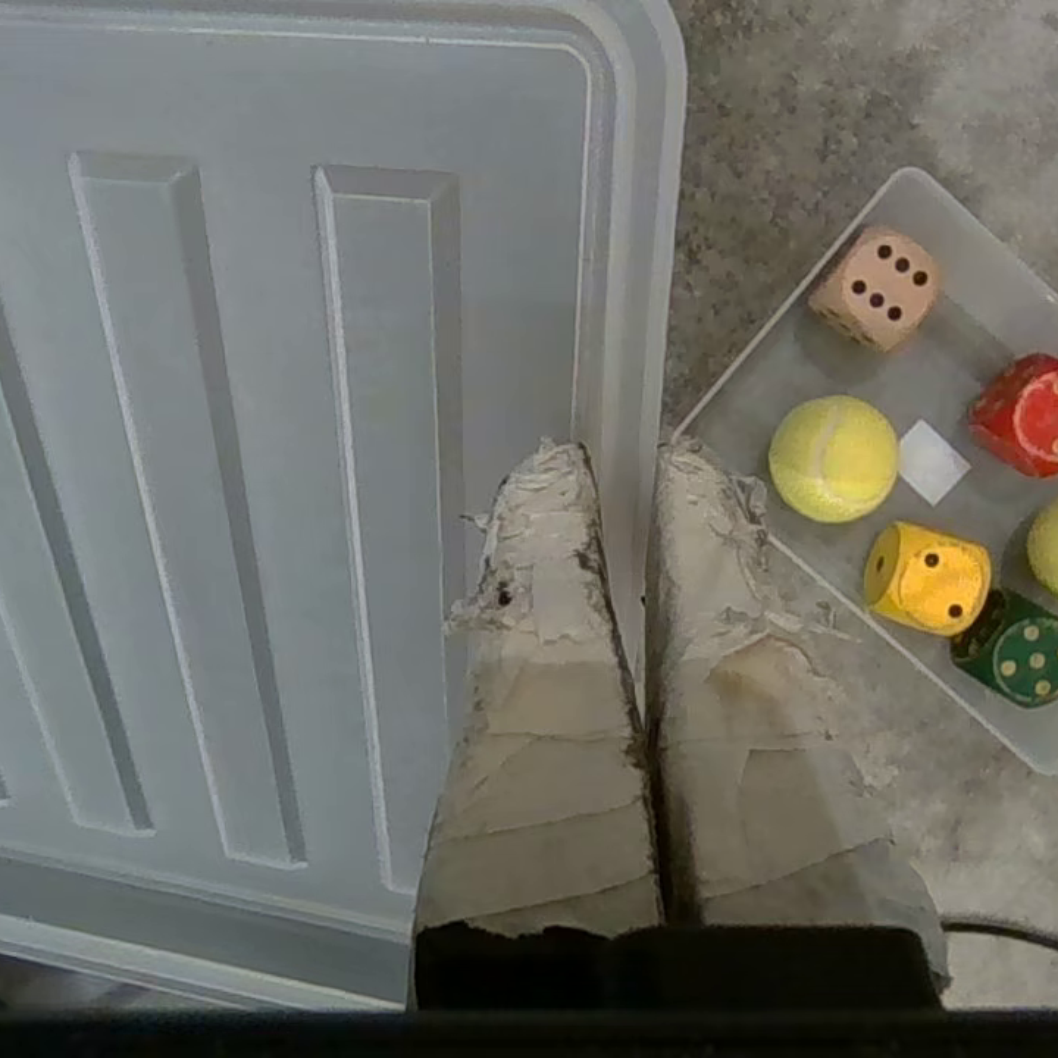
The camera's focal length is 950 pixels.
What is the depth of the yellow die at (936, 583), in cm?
46.7
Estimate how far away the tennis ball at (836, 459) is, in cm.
46.8
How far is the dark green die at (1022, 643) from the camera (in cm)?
50.1
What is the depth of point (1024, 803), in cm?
55.1
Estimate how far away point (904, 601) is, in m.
0.486
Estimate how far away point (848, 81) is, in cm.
50.4
